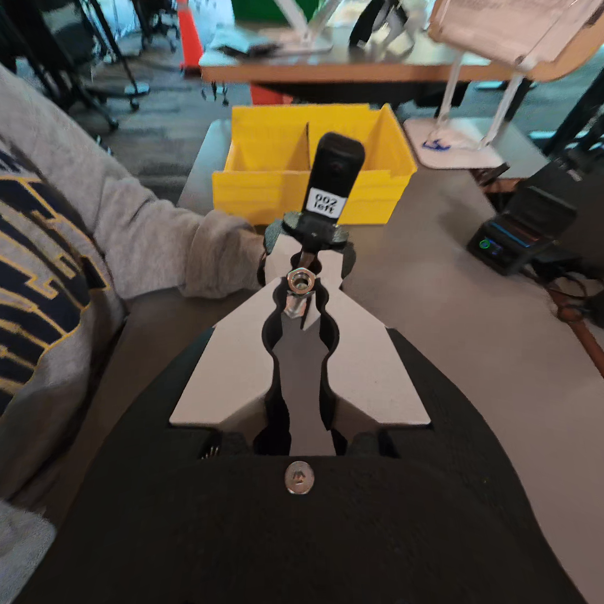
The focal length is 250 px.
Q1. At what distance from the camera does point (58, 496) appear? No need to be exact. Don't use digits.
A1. twenty-four centimetres

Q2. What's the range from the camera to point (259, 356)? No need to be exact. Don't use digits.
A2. eight centimetres

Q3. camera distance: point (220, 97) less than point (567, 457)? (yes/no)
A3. no

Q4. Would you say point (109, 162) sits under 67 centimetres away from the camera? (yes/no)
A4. yes

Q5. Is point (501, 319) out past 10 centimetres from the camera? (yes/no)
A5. yes

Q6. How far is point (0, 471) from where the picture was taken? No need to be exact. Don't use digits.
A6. twenty-three centimetres

